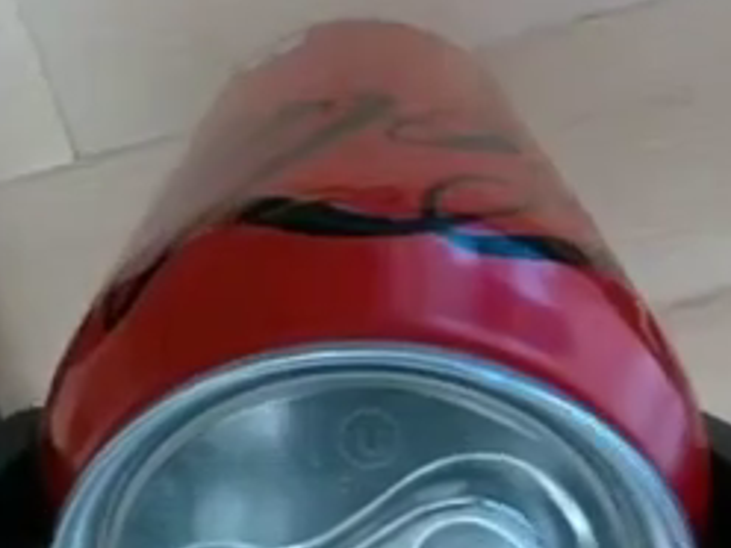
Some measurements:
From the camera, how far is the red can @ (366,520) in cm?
7.7

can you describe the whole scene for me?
a red drink can with black lettering is seen close up from its silver top end, with part of the pull tab in view. behind it is a pale, light-coloured surface with a few thin dark lines. there are dark shapes at the lower left and right edges, probably the gripper.

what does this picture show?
it's a close-up of a red can with black writing and a silver top, against a pale surface.

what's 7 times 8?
56

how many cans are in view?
just one

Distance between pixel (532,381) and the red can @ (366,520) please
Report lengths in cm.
1.7

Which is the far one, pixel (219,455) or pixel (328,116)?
pixel (328,116)

